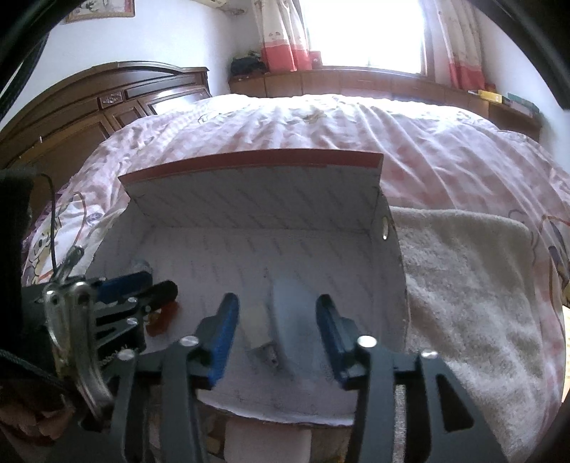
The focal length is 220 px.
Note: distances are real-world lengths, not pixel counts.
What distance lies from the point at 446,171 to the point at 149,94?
155.0cm

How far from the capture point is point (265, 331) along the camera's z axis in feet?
0.435

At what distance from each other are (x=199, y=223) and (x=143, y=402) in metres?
0.211

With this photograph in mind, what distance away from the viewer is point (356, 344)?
0.244 ft

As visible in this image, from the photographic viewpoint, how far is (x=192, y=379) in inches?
2.42

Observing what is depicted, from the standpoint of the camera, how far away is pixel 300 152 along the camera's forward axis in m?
0.147

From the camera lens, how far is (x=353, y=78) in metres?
1.577

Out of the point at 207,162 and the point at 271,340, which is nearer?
the point at 271,340

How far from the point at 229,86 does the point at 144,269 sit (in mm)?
2433

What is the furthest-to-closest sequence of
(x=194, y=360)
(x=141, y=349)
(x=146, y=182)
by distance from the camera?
(x=146, y=182) → (x=141, y=349) → (x=194, y=360)

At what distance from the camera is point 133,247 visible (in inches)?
9.29

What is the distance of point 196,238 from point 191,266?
1.53 inches

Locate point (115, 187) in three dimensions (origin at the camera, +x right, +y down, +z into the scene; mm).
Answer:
(-433, -151, 458)

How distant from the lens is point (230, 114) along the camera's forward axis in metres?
0.575

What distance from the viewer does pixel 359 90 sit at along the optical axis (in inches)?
64.56

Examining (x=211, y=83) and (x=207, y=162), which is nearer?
(x=207, y=162)

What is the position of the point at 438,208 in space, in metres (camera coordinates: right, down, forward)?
(0.192, -0.041, 0.204)

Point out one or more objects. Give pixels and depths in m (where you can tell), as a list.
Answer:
- dark wooden headboard (107, 103)
- cream towel (469, 284)
- white charger plug (255, 326): 0.136 m
- pale block (267, 443)
